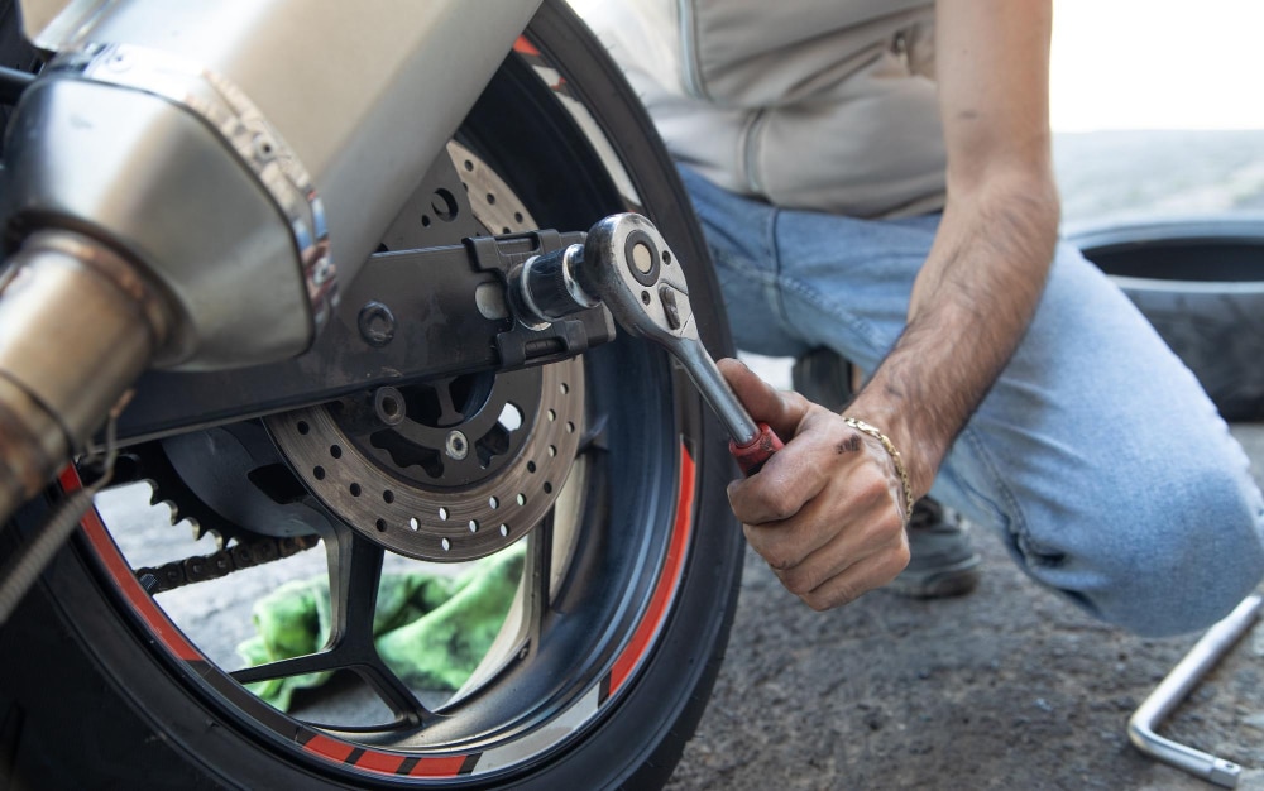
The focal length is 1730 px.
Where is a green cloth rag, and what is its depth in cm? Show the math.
Position in the image: (402, 624)
Edges: (238, 652), (511, 602)
Size in the image = √((511 − 238)² + (652 − 602)²) = 278 px
True size ≈ 19.1 cm
Distance from the camera = focal length × true size ÷ size in the image = 1730 × 19.1 ÷ 278 = 118.9 cm
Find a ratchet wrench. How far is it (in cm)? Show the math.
Position in the image: (638, 310)
Edges: (568, 247), (780, 444)
Size in the image = √((780 − 568)² + (444 − 247)²) = 289 px
True size ≈ 13.5 cm
Distance from the camera = focal length × true size ÷ size in the image = 1730 × 13.5 ÷ 289 = 80.8 cm
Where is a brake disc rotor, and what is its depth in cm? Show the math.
Position in the image: (448, 440)
Edges: (379, 542), (531, 220)
Size in the image = √((531 − 379)² + (542 − 220)²) = 356 px
True size ≈ 18.5 cm
Distance from the camera = focal length × true size ÷ size in the image = 1730 × 18.5 ÷ 356 = 89.9 cm
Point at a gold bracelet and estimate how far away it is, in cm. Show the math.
Position in the image: (894, 458)
Edges: (844, 415), (911, 517)
Size in the image = √((911 − 844)² + (517 − 415)²) = 122 px
True size ≈ 6.4 cm
Distance from the camera = focal length × true size ÷ size in the image = 1730 × 6.4 ÷ 122 = 90.8 cm
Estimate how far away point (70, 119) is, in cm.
66.4
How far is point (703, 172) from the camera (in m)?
1.322
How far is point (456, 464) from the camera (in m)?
0.896
